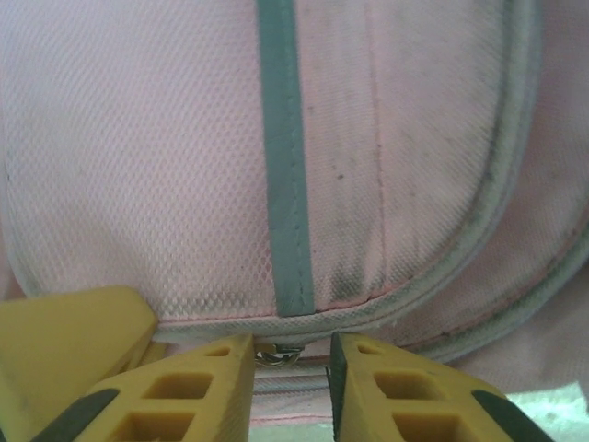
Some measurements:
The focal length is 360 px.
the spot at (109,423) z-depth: 2.1 inches
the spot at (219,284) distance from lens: 3.6 inches
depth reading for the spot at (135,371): 2.8 inches
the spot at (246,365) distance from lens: 3.1 inches
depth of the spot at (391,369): 2.8 inches
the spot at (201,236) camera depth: 3.5 inches
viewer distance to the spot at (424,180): 3.3 inches
